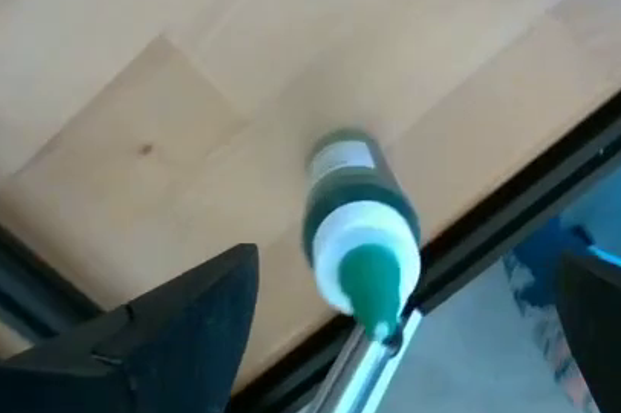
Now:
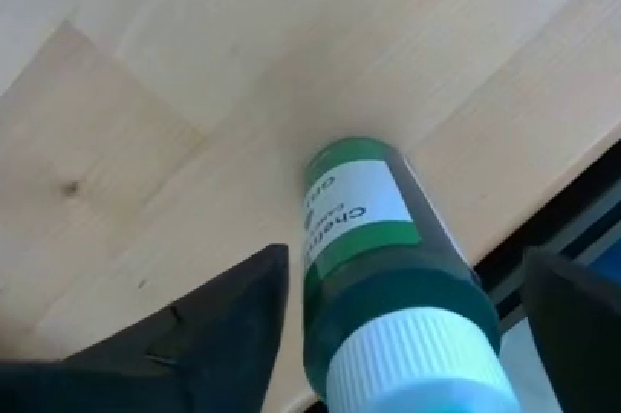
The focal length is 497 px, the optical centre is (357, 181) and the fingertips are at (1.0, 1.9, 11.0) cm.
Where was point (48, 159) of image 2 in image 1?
[133, 128]
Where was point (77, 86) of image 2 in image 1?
[161, 79]
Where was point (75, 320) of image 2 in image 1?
[134, 252]
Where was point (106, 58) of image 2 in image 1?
[185, 63]
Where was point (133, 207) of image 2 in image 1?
[189, 167]
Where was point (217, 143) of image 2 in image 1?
[253, 125]
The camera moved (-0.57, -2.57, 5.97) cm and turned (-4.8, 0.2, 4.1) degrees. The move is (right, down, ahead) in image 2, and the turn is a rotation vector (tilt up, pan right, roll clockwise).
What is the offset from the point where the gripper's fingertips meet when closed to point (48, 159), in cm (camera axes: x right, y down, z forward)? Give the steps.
In image 1: (133, 128)
Lens distortion: small
Without the rotation = (133, 128) rotated by (4.8, -0.2, -4.1) degrees = (124, 102)
Parallax in x = 124 - 48 = 76 px
Pixels from centre = 124 - 357 = -233 px
Depth = (focal length * move right - pixels from centre * move ahead) / parallax = (497 * (-0.57) - (-233) * 5.97) / 76 = (-283.29 - (-1391.01)) / 76 = 1107.72 / 76 = 14.6 cm
Right of the camera = (x - centre x) * depth / focal length = (48 - 357) * 14.6 / 497 = -9.1 cm
Down from the camera = (y - centre y) * depth / focal length = (159 - 181) * 14.6 / 497 = -0.6 cm
From the fingertips = (right, down, depth) - fingertips = (-9.1, -0.6, 14.6) - (1.0, 1.9, 11.0) = (-10.1, -2.5, 3.6) cm
Would closing now pinch that exact spot? no
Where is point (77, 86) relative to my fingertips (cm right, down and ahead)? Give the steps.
In image 1: (161, 79)
Lens distortion: small
Without the rotation = (161, 79) rotated by (4.8, -0.2, -4.1) degrees = (147, 49)
Parallax in x = 147 - 77 = 70 px
Pixels from centre = 147 - 357 = -210 px
Depth = (focal length * move right - pixels from centre * move ahead) / parallax = (497 * (-0.57) - (-210) * 5.97) / 70 = (-283.29 - (-1253.7)) / 70 = 970.41 / 70 = 13.9 cm
Right of the camera = (x - centre x) * depth / focal length = (77 - 357) * 13.9 / 497 = -7.8 cm
Down from the camera = (y - centre y) * depth / focal length = (86 - 181) * 13.9 / 497 = -2.7 cm
From the fingertips = (right, down, depth) - fingertips = (-7.8, -2.7, 13.9) - (1.0, 1.9, 11.0) = (-8.8, -4.6, 2.9) cm
Would closing now pinch that exact spot? no
